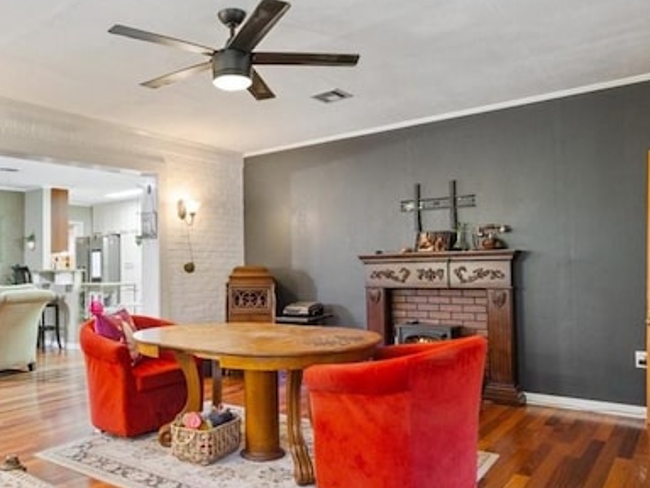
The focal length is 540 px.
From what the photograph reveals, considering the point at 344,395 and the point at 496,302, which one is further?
the point at 496,302

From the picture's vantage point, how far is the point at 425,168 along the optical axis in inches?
211

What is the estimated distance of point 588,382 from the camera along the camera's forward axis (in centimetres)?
461

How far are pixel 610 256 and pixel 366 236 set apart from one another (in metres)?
2.10

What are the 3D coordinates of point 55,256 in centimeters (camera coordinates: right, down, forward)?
(-449, 20, 837)

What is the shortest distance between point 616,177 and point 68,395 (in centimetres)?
498

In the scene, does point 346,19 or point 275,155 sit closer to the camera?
point 346,19

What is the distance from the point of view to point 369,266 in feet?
17.7

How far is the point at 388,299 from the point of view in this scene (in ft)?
17.6

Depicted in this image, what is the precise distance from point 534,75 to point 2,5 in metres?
3.59

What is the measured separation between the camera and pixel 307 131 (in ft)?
18.4

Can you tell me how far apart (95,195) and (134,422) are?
7155mm

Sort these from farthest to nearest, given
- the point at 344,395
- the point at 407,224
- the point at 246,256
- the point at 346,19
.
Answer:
1. the point at 246,256
2. the point at 407,224
3. the point at 346,19
4. the point at 344,395

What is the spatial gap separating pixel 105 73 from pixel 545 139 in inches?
140

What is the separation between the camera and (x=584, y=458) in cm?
341

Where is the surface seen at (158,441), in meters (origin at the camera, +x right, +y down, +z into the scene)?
(-1.11, 1.32, 3.40)

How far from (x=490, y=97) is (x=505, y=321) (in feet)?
6.11

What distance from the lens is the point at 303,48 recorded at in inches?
136

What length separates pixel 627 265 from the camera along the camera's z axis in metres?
4.51

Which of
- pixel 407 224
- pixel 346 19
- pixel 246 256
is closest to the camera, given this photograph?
pixel 346 19

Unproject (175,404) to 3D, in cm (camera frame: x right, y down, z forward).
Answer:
(-108, 115, 369)

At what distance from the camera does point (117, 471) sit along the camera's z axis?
2875 millimetres

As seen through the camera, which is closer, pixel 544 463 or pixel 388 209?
pixel 544 463
